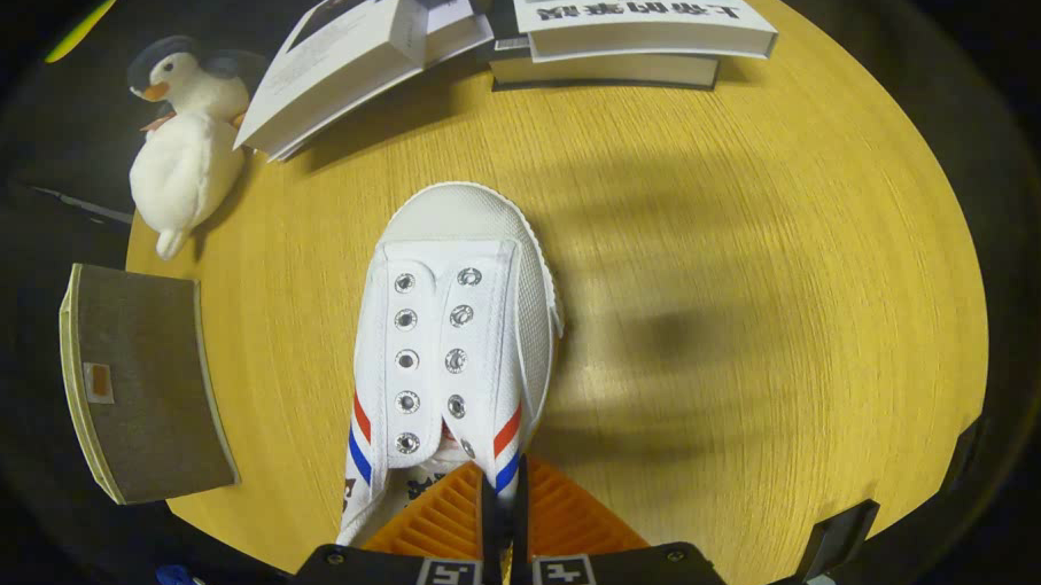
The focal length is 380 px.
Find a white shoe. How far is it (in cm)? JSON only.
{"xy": [461, 316], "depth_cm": 13.2}
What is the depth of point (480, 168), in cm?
23.1
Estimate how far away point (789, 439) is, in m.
0.163
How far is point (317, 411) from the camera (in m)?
0.270
